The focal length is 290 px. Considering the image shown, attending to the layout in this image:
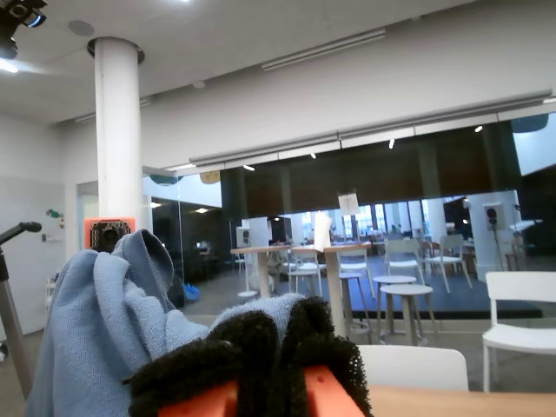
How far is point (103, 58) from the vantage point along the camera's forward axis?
235.7 cm

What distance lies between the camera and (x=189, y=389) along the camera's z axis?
0.243 feet

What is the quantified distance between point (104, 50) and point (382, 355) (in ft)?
8.99

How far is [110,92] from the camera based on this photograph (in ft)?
7.71

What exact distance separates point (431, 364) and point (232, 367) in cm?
100.7

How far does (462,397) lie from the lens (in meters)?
0.73

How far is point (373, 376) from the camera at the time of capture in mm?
889

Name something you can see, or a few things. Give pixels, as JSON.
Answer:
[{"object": "shirt", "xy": [95, 339]}]

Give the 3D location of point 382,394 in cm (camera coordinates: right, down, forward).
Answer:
(35.0, 50.7, 79.8)

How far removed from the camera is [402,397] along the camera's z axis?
30.40 inches

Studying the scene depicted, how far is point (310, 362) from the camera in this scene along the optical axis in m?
0.08

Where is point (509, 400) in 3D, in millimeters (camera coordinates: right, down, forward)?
(612, 462, 680)

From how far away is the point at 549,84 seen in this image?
1935mm
